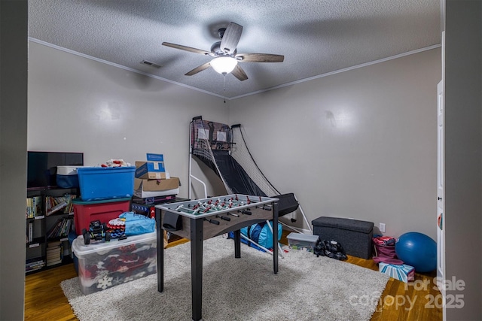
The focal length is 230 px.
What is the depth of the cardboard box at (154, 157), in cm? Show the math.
Endpoints: (146, 156), (163, 157)
Actual span ≈ 27.1 cm
Span in pixels = √((163 - 146)² + (157 - 156)²) = 17 px
Distance from the camera = focal length × actual span / span in pixels = 230 × 27.1 / 17 = 366.6 cm
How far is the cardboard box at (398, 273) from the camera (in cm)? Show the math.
Endpoints: (378, 264), (414, 276)
Actual span ≈ 39.8 cm
Span in pixels = √((414 - 378)² + (276 - 264)²) = 38 px
Distance from the camera = focal length × actual span / span in pixels = 230 × 39.8 / 38 = 240.9 cm
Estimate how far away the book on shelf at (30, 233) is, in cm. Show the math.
Endpoints: (30, 222), (29, 243)
Actual span ≈ 22.7 cm
Span in pixels = √((30 - 29)² + (243 - 222)²) = 21 px
Distance from the camera = focal length × actual span / span in pixels = 230 × 22.7 / 21 = 248.6 cm
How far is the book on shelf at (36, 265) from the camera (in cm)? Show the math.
Endpoints: (25, 267), (45, 262)
Actual span ≈ 22.1 cm
Span in pixels = √((45 - 25)² + (267 - 262)²) = 21 px
Distance from the camera = focal length × actual span / span in pixels = 230 × 22.1 / 21 = 242.0 cm
